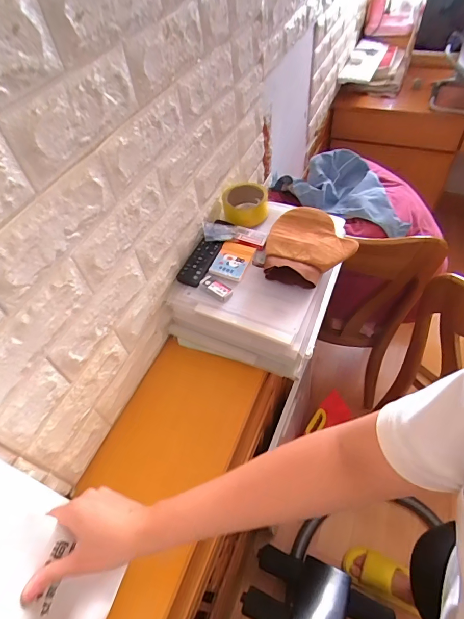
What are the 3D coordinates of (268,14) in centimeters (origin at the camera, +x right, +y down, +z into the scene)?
(8.0, -64.6, 80.2)

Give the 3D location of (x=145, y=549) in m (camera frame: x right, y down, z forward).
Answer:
(-0.089, 0.246, 0.376)

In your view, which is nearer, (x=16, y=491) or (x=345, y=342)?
(x=16, y=491)

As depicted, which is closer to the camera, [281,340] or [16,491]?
[16,491]

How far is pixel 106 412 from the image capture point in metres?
0.586

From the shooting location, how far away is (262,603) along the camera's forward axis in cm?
97.5

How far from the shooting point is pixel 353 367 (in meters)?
1.649

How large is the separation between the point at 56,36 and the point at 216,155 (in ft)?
1.265

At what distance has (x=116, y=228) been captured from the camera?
49.4 cm

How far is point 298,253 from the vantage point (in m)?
0.649

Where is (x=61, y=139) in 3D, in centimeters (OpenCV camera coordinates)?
(-17.6, -17.6, 37.9)

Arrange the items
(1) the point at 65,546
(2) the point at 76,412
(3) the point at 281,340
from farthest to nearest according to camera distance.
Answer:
(3) the point at 281,340 → (2) the point at 76,412 → (1) the point at 65,546

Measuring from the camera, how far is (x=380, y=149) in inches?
63.58

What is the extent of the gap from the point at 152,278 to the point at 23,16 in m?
0.357

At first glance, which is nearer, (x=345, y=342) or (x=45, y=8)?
(x=45, y=8)

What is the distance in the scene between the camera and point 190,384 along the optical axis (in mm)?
773

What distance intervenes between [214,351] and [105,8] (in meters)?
0.507

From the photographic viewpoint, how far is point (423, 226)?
37.97 inches

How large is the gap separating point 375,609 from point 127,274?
43.30 inches

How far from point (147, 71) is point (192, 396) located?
1.913 ft

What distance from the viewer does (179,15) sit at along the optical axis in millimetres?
517

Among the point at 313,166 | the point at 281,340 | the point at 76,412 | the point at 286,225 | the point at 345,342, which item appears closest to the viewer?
the point at 76,412

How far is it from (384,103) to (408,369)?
1.122 meters
